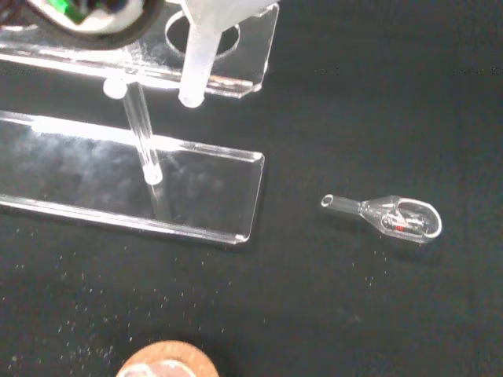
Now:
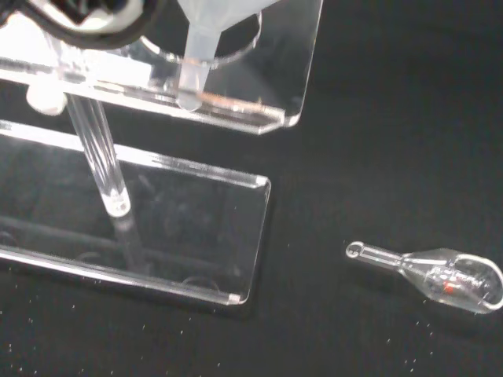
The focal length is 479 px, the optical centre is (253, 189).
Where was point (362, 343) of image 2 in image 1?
[334, 266]
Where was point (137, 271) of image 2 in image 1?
[168, 222]
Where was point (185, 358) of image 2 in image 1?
[205, 278]
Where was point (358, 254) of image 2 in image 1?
[329, 203]
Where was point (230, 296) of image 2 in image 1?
[236, 236]
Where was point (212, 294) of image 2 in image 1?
[223, 235]
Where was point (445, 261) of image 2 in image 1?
[393, 205]
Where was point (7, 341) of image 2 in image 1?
[80, 272]
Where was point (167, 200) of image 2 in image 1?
[187, 173]
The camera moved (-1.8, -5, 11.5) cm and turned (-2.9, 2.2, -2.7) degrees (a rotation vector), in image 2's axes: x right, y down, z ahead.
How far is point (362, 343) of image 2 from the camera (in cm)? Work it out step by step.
Same point in image 1: (334, 266)
Lens distortion: small
Without the rotation = (334, 266) rotated by (2.9, -2.2, 2.7) degrees = (312, 244)
Shift in y = 244 - 343 = -99 px
Pixels from centre = 244 - 189 = 55 px
Depth = (focal length × move down - pixels from centre × move ahead) / shift = (479 × (-5) - 55 × 11.5) / (-99) = (-2395 - 632.5) / (-99) = -3027.5 / (-99) = 30.6 cm
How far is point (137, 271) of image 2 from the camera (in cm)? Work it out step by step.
Same point in image 1: (168, 222)
Lens distortion: small
Without the rotation = (168, 222) rotated by (2.9, -2.2, 2.7) degrees = (148, 193)
Shift in y = 193 - 271 = -78 px
Pixels from centre = 193 - 189 = 4 px
Depth = (focal length × move down - pixels from centre × move ahead) / shift = (479 × (-5) - 4 × 11.5) / (-78) = (-2395 - 46) / (-78) = -2441 / (-78) = 31.3 cm
